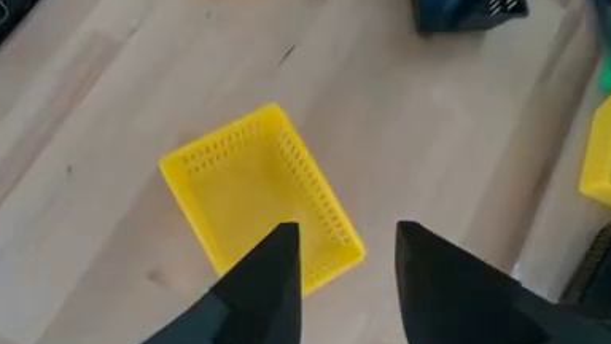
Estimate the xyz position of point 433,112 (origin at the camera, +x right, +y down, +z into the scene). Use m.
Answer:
(0.133, -0.062, 0.535)

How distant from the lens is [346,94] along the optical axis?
0.526 metres

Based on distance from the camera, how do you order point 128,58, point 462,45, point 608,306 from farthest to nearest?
point 462,45 → point 128,58 → point 608,306

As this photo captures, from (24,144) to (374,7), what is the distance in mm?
376

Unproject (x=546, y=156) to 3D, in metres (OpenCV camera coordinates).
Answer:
(0.253, -0.016, 0.540)

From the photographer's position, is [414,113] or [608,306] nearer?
[608,306]

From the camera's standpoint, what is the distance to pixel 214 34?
1.710 feet

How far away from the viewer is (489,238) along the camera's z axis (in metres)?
0.509

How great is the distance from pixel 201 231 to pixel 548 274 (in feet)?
1.005

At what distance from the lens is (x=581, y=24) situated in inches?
23.29

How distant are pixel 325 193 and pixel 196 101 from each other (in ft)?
0.530

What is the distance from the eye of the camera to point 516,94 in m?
0.555

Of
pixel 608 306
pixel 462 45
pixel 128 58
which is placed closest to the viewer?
pixel 608 306

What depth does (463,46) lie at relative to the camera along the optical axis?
1.842 ft

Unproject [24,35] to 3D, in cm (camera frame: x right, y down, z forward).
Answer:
(-27.1, -13.2, 49.1)

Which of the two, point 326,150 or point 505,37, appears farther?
point 505,37

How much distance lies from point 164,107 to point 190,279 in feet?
0.539

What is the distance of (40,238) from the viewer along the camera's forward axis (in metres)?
0.446

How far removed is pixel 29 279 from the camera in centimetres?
43.6

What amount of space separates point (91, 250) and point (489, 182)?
0.385 metres

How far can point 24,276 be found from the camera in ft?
1.430

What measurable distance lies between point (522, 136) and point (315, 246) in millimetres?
252
